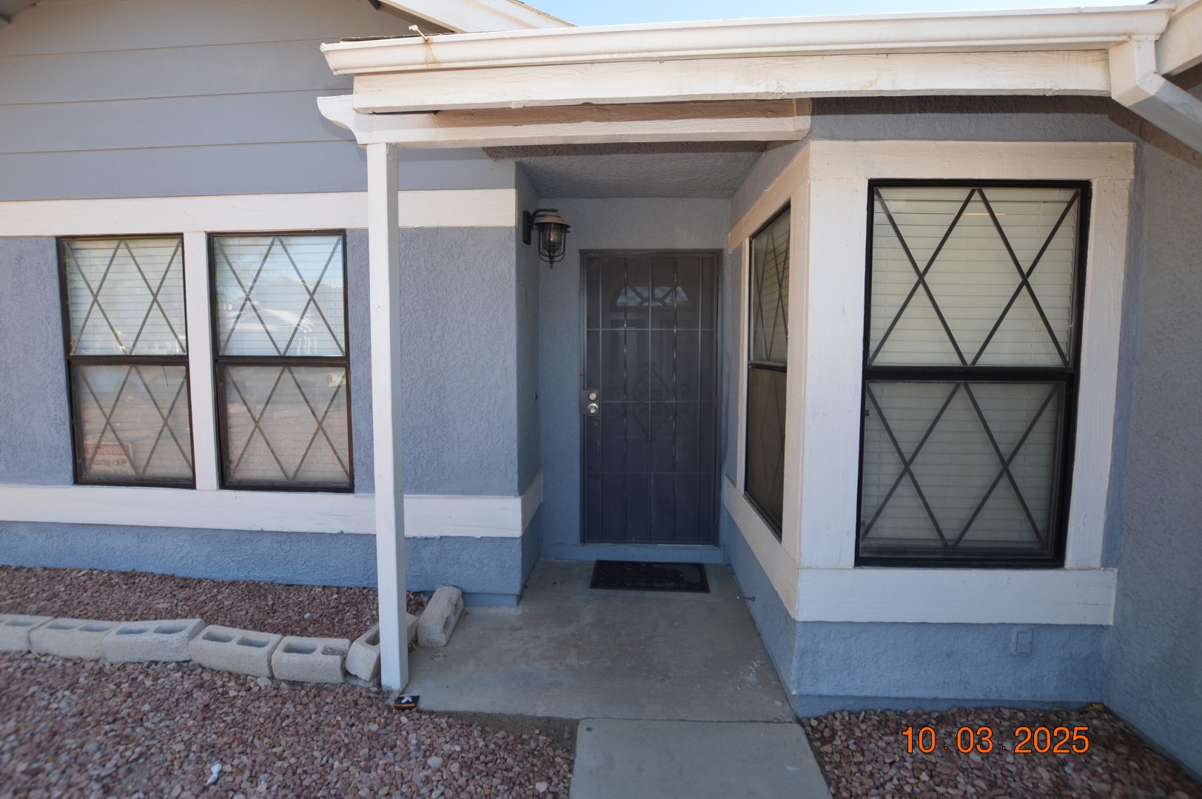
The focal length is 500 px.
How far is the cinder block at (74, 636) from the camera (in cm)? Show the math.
Edges: (31, 647), (119, 622)
Actual span ≈ 48.0 cm
Apparent span = √((119 − 31)² + (647 − 622)²) = 91 px
Distance = focal length × actual span ÷ apparent span = 500 × 48.0 ÷ 91 = 263.7 cm
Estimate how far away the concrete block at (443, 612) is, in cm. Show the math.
Edges: (454, 586), (425, 647)
Actual span ≈ 37.1 cm
Apparent span = √((454 − 425)² + (647 − 586)²) = 68 px
Distance = focal length × actual span ÷ apparent span = 500 × 37.1 ÷ 68 = 272.8 cm
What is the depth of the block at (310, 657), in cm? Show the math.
Edges: (271, 657), (344, 661)
Actual span ≈ 35.4 cm
Apparent span = √((344 − 271)² + (661 − 657)²) = 73 px
Distance = focal length × actual span ÷ apparent span = 500 × 35.4 ÷ 73 = 242.5 cm
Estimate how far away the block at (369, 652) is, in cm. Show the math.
Edges: (350, 673), (412, 614)
Actual span ≈ 43.1 cm
Apparent span = √((412 − 350)² + (673 − 614)²) = 86 px
Distance = focal length × actual span ÷ apparent span = 500 × 43.1 ÷ 86 = 250.6 cm
